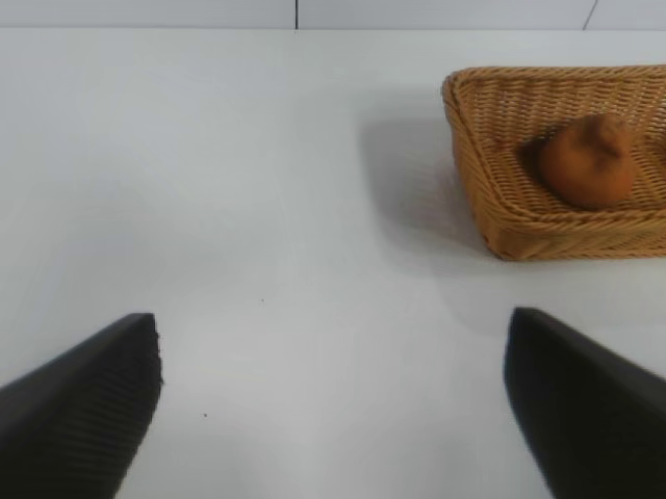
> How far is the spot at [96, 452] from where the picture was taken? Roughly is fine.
9 centimeters
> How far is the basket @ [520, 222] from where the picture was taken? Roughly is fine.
37 centimeters
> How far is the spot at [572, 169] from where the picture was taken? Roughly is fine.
49 centimeters
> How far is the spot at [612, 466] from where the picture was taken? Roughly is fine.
8 centimeters
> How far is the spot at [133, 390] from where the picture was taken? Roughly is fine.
11 centimeters
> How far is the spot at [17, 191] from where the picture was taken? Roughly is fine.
46 centimeters
